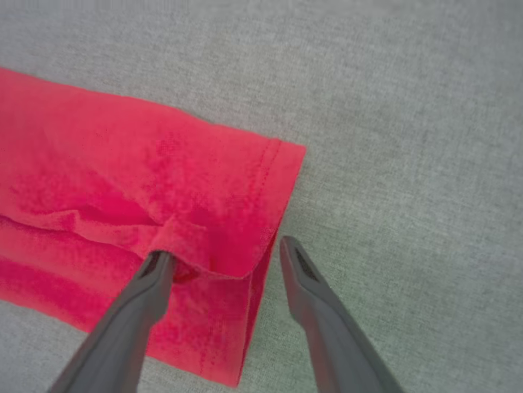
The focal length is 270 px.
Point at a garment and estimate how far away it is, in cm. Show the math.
Position in the image: (47, 178)
Endpoints: (30, 306), (93, 92)
Size in pixels = sqrt((93 - 30)^2 + (306 - 92)^2) = 223 px
Actual size ≈ 11.9 cm
Depth = focal length * actual size / size in pixels = 270 * 11.9 / 223 = 14.4 cm
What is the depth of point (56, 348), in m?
0.150
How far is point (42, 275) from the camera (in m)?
0.142
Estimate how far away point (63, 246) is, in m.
0.135
